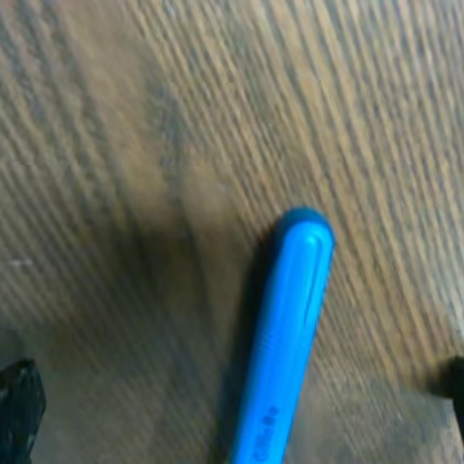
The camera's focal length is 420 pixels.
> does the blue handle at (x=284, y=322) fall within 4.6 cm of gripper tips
Yes
